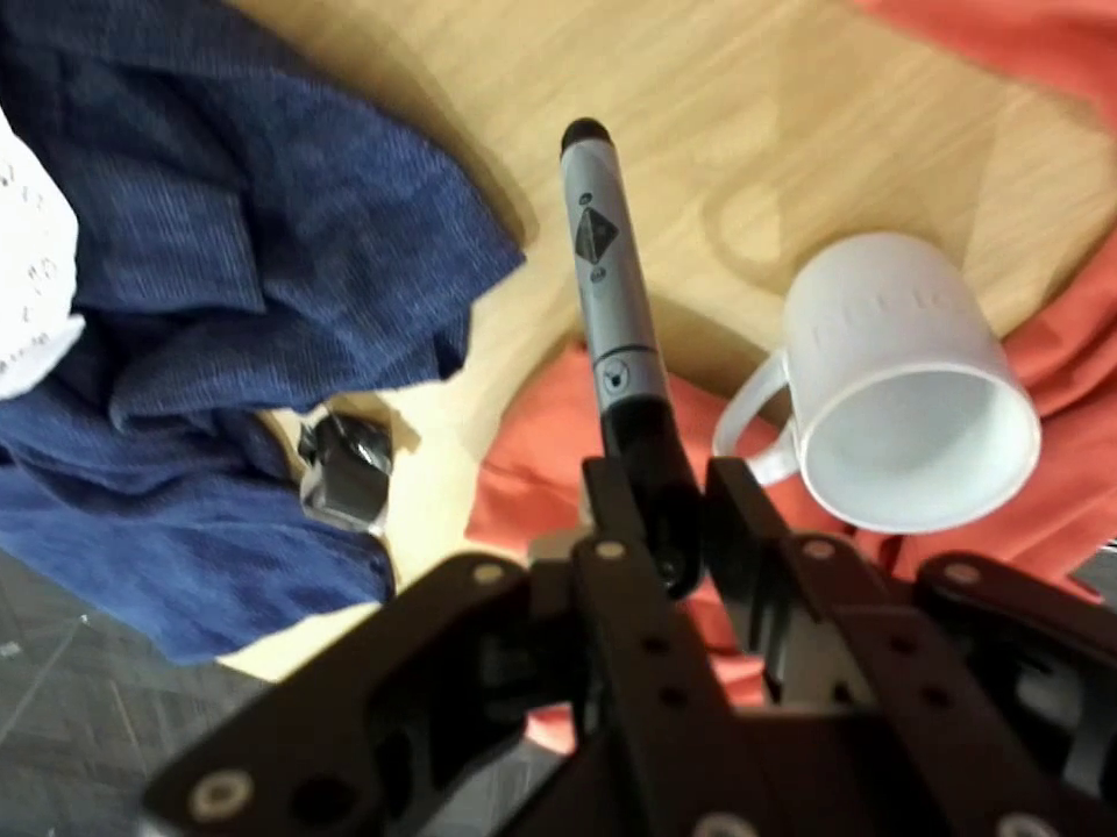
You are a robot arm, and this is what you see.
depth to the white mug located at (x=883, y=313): 35 cm
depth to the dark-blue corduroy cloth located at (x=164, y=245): 44 cm
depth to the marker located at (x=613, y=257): 21 cm
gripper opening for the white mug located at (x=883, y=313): 12 cm
